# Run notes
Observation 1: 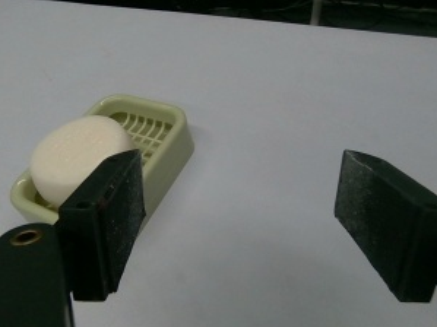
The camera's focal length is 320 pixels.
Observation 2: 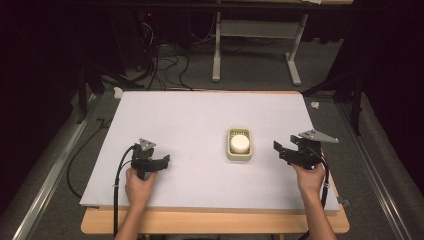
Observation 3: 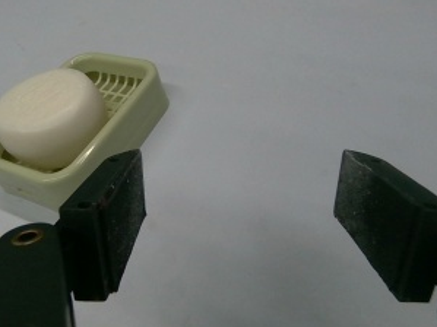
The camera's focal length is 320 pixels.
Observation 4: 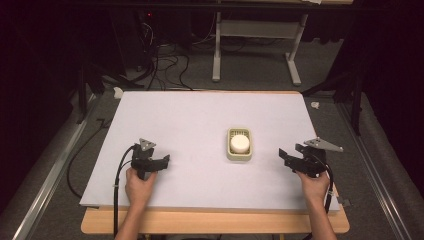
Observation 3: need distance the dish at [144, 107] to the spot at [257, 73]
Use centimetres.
10.3 cm.
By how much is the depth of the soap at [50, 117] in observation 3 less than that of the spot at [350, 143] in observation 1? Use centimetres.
7.1 cm.
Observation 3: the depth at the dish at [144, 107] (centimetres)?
22.2 cm.
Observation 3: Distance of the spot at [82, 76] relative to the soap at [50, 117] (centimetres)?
3.7 cm.
